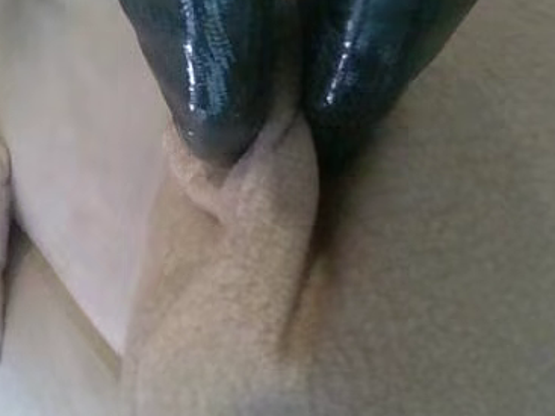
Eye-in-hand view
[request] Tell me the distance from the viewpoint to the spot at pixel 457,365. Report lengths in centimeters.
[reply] 8.9 cm
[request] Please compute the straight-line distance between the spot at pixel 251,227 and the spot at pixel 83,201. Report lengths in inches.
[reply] 17.7 in
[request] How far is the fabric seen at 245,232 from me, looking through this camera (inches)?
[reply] 3.2 in
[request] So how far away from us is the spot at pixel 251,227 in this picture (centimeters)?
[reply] 8.2 cm
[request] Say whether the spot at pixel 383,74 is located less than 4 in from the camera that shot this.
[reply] yes
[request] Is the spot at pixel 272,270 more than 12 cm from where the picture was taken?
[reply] no
